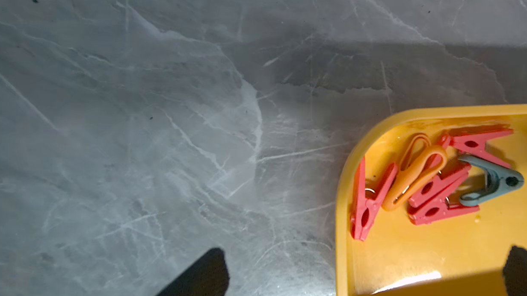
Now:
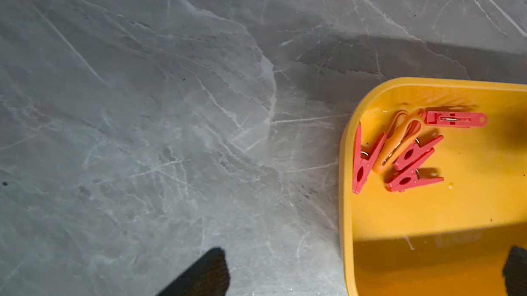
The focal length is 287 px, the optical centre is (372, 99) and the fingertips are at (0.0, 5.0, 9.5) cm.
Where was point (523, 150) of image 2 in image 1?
out of view
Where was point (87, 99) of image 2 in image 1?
[40, 152]
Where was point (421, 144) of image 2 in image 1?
[443, 176]
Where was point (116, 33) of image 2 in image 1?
[67, 70]
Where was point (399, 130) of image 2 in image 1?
[415, 164]
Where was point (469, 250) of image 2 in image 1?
[501, 293]
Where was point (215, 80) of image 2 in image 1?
[188, 115]
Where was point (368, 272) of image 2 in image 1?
out of view
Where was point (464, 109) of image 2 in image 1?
[495, 128]
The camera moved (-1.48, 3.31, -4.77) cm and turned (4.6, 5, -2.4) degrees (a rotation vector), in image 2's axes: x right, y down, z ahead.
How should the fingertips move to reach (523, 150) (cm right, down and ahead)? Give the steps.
Match in image 1: out of view, so can't triangulate
Depth ~ 30.7 cm
Right of the camera ~ 16.2 cm
Down from the camera ~ 5.1 cm
Offset = (right, down, depth) - fingertips = (16.2, 5.1, 30.7) - (0.0, 5.0, 9.5) = (16.2, 0.1, 21.2) cm
Is that point where the fingertips would close? no
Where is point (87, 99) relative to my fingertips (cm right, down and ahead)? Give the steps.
Match in image 1: (40, 152)
Lens distortion: small
Corrected for the turn = (40, 152) rotated by (-4.6, -5, 2.4) degrees = (-35, 167)
Parallax in x = -35 - 87 = -122 px
Pixels from centre = -35 - 372 = -407 px
Depth = (focal length * move right - pixels from centre * move ahead) / parallax = (287 * (-1.48) - (-407) * (-4.77)) / (-122) = (-424.76 - 1941.39) / (-122) = -2366.15 / (-122) = 19.4 cm
Right of the camera = (x - centre x) * depth / focal length = (87 - 372) * 19.4 / 287 = -19.3 cm
Down from the camera = (y - centre y) * depth / focal length = (99 - 99) * 19.4 / 287 = 0.0 cm
Offset = (right, down, depth) - fingertips = (-19.3, 0.0, 19.4) - (0.0, 5.0, 9.5) = (-19.3, -5.0, 9.9) cm
Is that point where the fingertips would close? no
